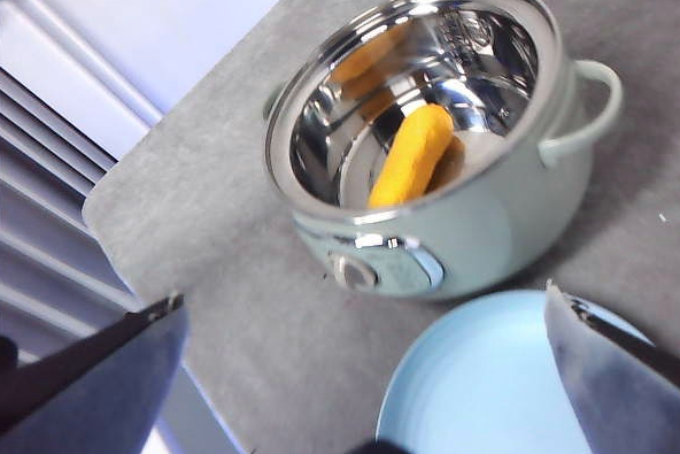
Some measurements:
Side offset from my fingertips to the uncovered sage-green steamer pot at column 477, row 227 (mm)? 68 mm to the right
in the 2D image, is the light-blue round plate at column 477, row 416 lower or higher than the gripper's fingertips lower
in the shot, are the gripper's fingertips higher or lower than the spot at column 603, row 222 lower
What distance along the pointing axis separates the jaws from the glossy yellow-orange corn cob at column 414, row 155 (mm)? 287 mm
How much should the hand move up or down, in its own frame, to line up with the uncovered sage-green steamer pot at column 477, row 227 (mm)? 59 mm down
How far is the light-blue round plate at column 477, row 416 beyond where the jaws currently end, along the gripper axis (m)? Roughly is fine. 0.17 m
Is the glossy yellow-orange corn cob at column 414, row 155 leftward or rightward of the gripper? right
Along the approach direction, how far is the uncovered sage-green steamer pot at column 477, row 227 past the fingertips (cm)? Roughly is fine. 19 cm
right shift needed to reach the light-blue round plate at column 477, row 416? yes
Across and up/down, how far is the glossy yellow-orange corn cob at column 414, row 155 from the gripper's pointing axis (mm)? 35 mm to the right; 39 mm down
